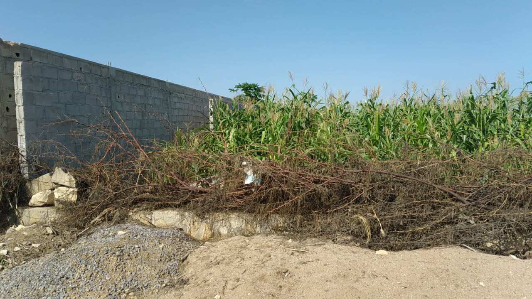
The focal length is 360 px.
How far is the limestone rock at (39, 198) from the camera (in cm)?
524.2
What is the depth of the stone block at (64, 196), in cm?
514.8
